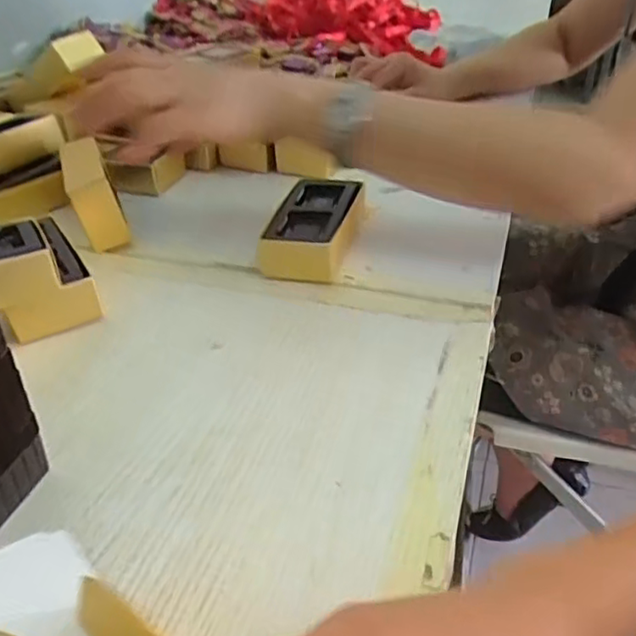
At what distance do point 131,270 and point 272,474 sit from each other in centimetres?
23.4

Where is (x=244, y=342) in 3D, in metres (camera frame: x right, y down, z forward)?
(-0.046, 0.015, 0.400)

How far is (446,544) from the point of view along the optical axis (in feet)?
0.903

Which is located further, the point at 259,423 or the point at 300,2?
the point at 300,2

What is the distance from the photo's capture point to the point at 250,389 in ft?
1.195

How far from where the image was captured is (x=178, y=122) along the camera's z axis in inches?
17.61

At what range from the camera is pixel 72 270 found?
16.15 inches

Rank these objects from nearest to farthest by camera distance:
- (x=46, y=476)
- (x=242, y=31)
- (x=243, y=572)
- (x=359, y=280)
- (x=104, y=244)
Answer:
(x=243, y=572) < (x=46, y=476) < (x=359, y=280) < (x=104, y=244) < (x=242, y=31)

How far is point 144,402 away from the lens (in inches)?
14.34

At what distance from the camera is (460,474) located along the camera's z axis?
1.014 ft

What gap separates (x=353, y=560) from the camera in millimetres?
274

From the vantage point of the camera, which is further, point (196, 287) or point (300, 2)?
point (300, 2)

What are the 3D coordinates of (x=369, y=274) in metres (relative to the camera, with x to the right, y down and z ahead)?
(0.038, -0.032, 0.462)

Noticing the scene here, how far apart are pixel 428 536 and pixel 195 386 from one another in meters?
0.163

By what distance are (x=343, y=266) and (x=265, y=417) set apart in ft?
0.510

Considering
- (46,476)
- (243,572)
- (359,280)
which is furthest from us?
(359,280)

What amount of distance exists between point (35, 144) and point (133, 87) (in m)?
0.186

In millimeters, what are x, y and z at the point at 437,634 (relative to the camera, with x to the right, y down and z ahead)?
(36, 97, 193)

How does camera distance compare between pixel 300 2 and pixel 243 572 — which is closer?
pixel 243 572

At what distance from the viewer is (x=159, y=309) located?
0.440 meters

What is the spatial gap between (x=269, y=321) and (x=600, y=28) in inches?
26.43

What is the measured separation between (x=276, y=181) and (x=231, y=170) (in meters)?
0.052

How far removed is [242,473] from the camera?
1.028 ft
